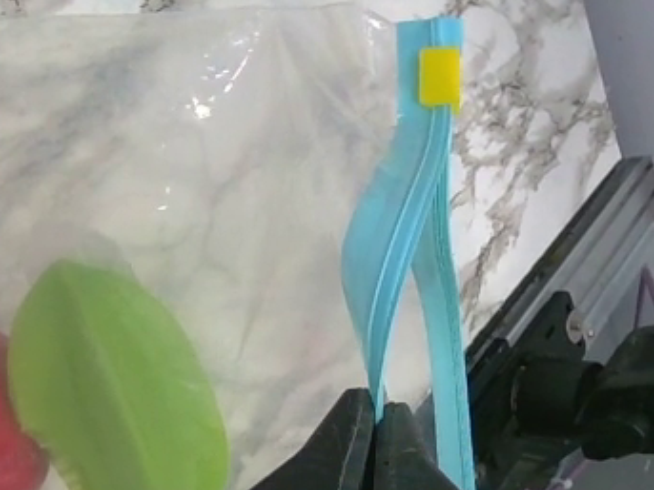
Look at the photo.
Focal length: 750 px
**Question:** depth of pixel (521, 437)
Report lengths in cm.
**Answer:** 55.4 cm.

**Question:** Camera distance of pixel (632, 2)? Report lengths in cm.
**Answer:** 65.7 cm.

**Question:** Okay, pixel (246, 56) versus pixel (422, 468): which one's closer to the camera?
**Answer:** Pixel (422, 468).

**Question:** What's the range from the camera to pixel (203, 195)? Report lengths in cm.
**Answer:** 38.1 cm.

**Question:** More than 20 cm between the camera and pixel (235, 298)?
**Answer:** Yes.

